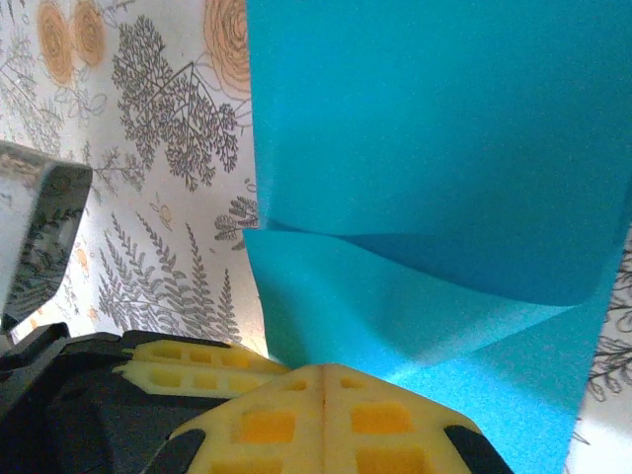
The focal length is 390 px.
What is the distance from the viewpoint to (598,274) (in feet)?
0.243

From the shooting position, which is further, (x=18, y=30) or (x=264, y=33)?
(x=18, y=30)

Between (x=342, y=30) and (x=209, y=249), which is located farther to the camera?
(x=209, y=249)

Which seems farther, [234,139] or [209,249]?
[209,249]

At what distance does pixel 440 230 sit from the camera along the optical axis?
91mm

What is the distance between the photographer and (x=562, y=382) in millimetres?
84

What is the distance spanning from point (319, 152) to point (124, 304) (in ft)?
0.595

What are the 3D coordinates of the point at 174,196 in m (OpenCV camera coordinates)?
(-0.062, -0.017, 0.164)

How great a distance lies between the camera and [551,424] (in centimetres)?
8.8

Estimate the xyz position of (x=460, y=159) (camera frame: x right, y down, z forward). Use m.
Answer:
(0.031, -0.017, 0.085)

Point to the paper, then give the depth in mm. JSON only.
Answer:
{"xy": [425, 159], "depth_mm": 90}

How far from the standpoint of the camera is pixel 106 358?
11.9cm

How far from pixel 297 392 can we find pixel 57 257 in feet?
0.313

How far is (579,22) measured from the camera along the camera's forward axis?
6.6 centimetres

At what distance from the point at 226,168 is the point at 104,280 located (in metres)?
0.156

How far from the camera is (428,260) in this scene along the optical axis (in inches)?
3.75

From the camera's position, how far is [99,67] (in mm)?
176
